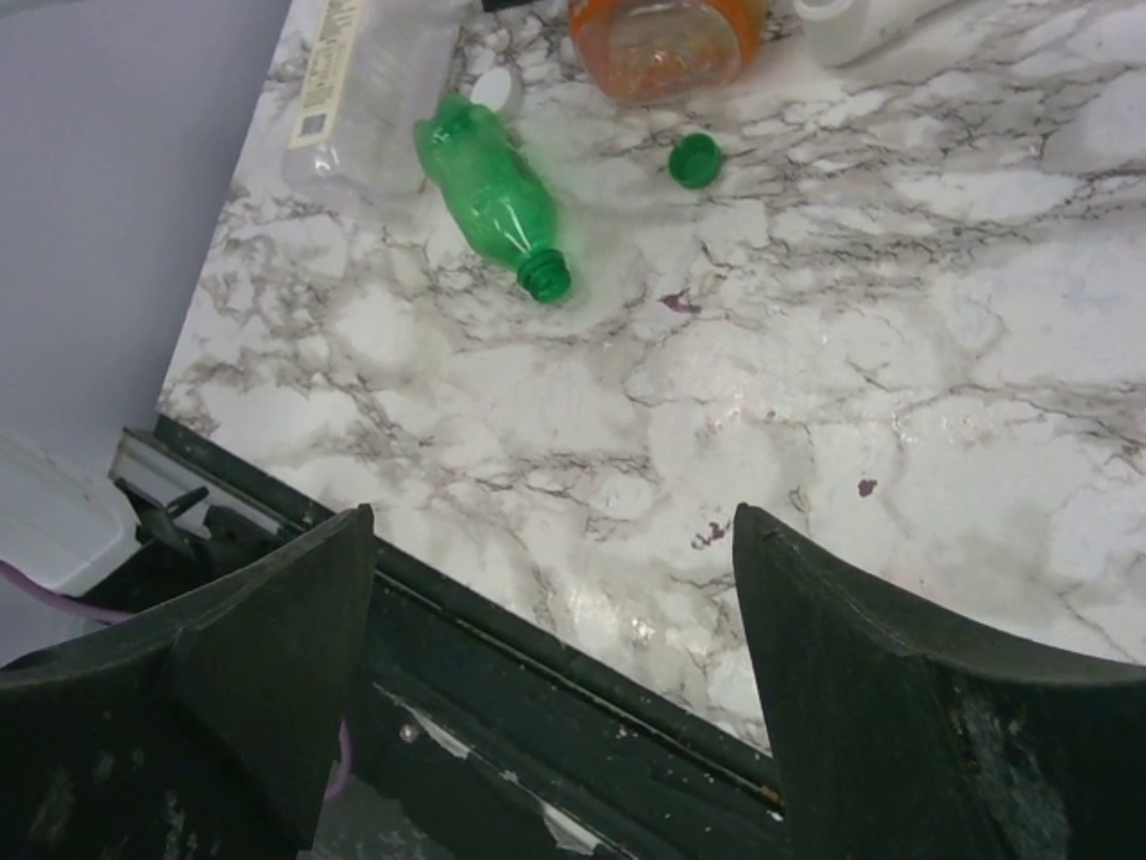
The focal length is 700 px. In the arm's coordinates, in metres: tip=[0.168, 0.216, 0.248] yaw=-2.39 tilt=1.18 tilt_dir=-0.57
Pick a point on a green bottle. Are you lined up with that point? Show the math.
Green bottle: pixel (493, 194)
Where the gripper would land if lowered straight down: (821, 571)
Gap right in the image ≈ -0.158 m
Gap up in the image ≈ 0.229 m
Image right, in the arm's axes = (cos(yaw), sin(yaw)) = (cos(-2.39), sin(-2.39)) = (-0.731, -0.683)
Image up, in the arm's axes = (-sin(yaw), cos(yaw)) = (0.683, -0.731)
Move = gap right × image right + gap up × image up = -0.158 × (-0.731, -0.683) + 0.229 × (0.683, -0.731) = (0.272, -0.059) m
Goal = tip + move = (0.168, 0.216) + (0.272, -0.059) = (0.440, 0.157) m
Distance to move = √(0.272² + (-0.059)²) = 0.278 m
Lined up (within 0.02 m)? 0.278 ≥ 0.02, so no
